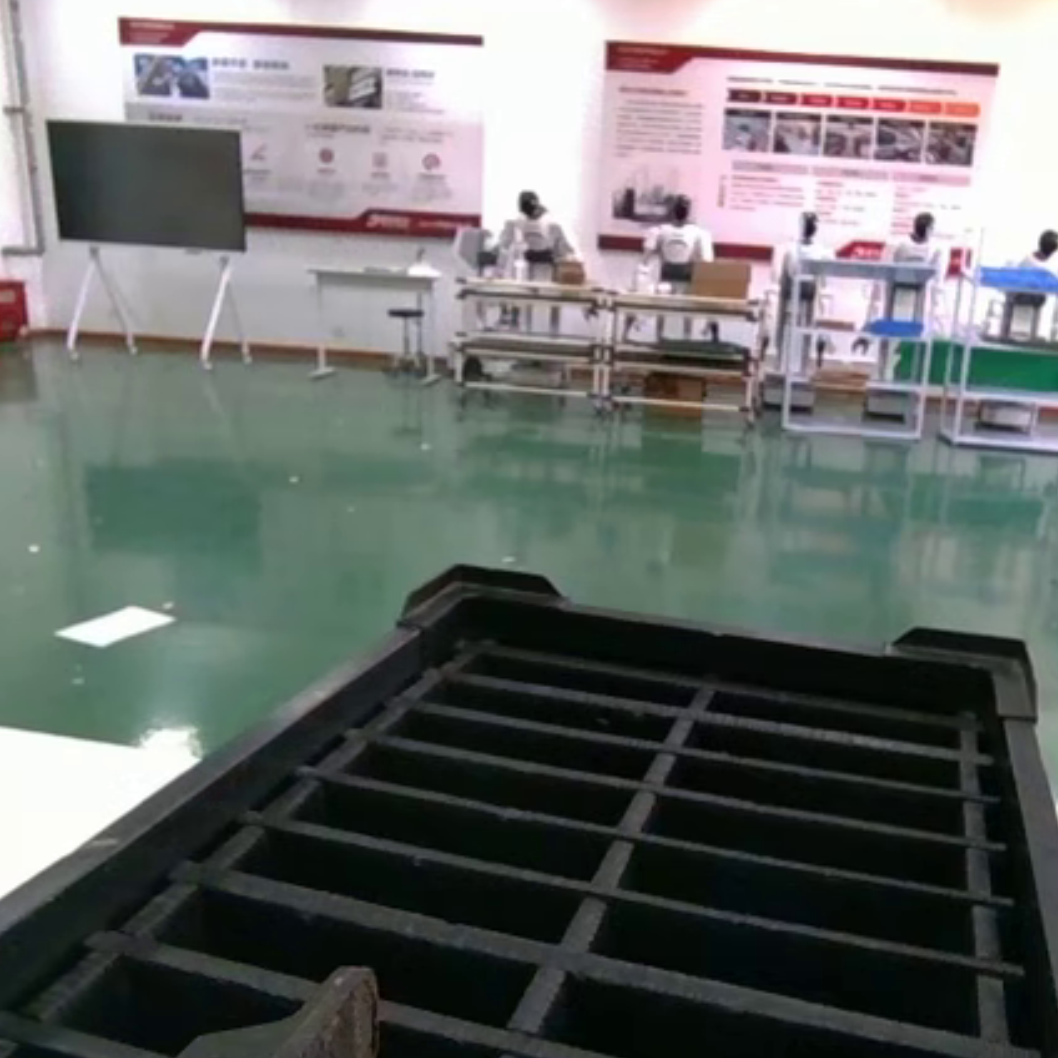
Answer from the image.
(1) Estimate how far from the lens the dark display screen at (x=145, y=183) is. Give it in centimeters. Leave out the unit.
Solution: 614.7
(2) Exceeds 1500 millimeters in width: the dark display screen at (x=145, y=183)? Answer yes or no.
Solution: No
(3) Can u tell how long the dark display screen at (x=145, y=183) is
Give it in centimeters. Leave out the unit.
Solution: 124.4
